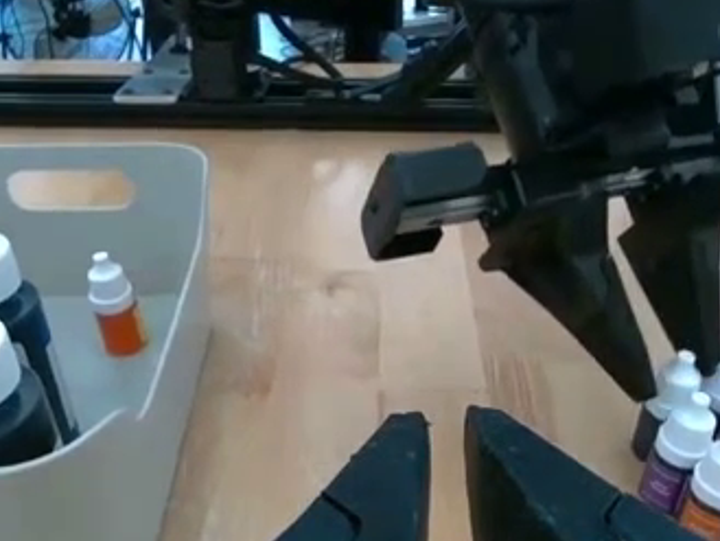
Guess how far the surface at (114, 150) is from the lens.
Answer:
31.8 cm
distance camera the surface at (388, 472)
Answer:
8.0 cm
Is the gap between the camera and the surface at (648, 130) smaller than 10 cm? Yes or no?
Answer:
no
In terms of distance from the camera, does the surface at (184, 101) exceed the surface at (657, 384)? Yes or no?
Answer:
yes
